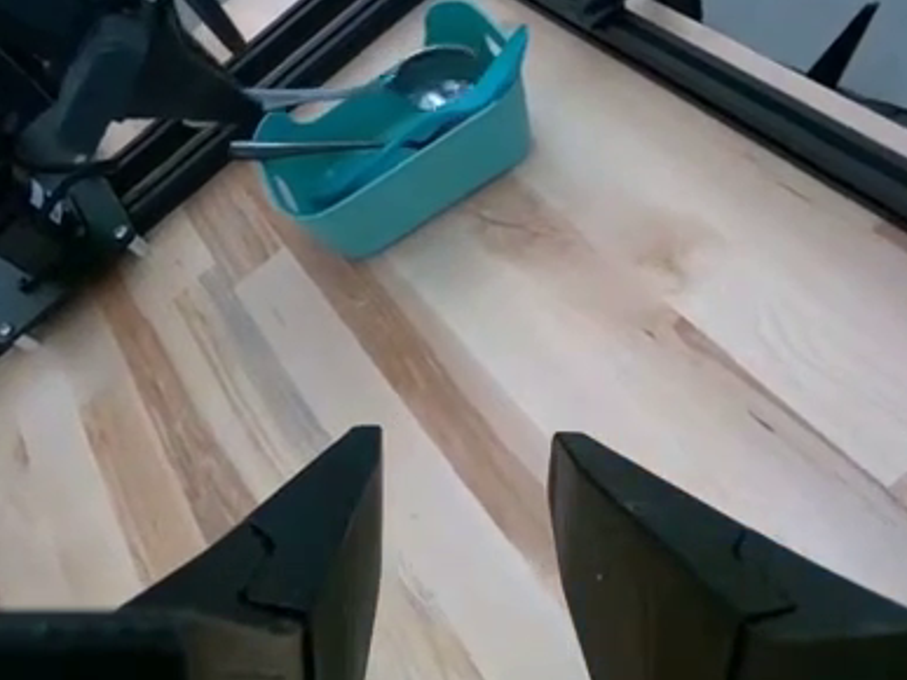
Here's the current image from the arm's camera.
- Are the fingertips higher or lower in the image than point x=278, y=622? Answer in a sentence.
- The fingertips are higher in the image.
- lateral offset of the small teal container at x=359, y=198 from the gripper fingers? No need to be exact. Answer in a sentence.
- Centering the tool tip on the small teal container at x=359, y=198 calls for a sideways translation of 3 centimetres left.
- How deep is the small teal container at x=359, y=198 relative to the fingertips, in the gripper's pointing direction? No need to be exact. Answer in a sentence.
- Depth-wise, along the approach, the small teal container at x=359, y=198 lies in front of the fingers by 32 centimetres.
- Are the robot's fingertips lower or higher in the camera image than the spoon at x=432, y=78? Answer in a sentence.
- The robot's fingertips are lower in the camera image.
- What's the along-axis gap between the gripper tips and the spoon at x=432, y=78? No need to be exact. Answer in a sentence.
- The forward offset of the spoon at x=432, y=78 from the gripper's fingertips along the tool axis is 40 centimetres.
